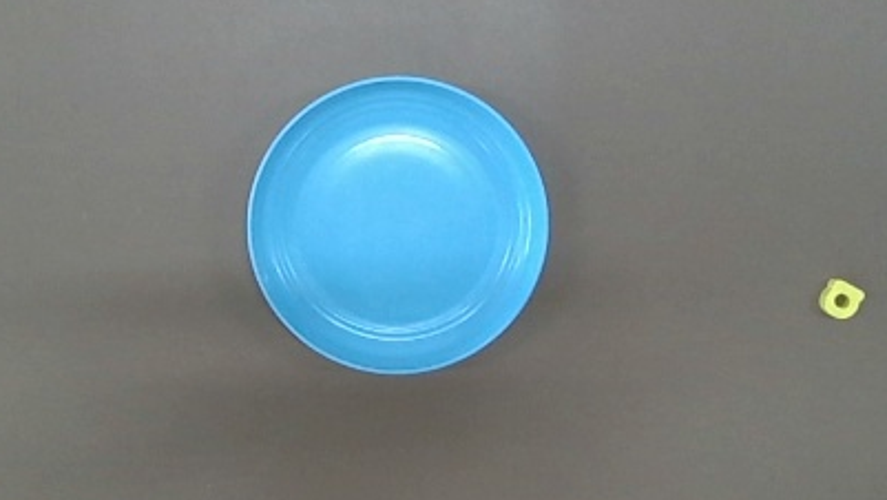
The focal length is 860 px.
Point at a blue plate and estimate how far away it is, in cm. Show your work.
Location: (397, 206)
Endpoints: (248, 225), (547, 225)
Span in the image = 547 - 248 = 299 px
Actual span ≈ 19.5 cm
Distance = focal length · actual span / span in the image = 860 · 19.5 / 299 = 56.1 cm
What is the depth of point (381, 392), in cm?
59.9
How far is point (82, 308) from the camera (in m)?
0.589
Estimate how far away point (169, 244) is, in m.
0.584
